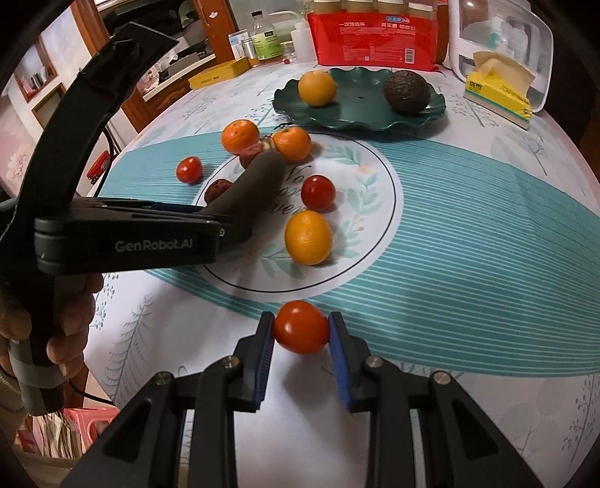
the camera and point x=294, y=202 less than 80mm apart? nope
Tell me the distance from the viewpoint to point x=413, y=234. Tell me briefly. Depth: 152mm.
Guess how far point x=481, y=354 is from the lens. Tell me briefly. That's 102mm.
So which is further, point x=146, y=233 or point x=179, y=338? Tell me briefly. point x=179, y=338
What is the direct line distance between point x=276, y=364 and point x=179, y=338? Tell me briefly. About 80mm apart.
Relative to the camera, is point x=276, y=161 farther off than point x=276, y=364? yep
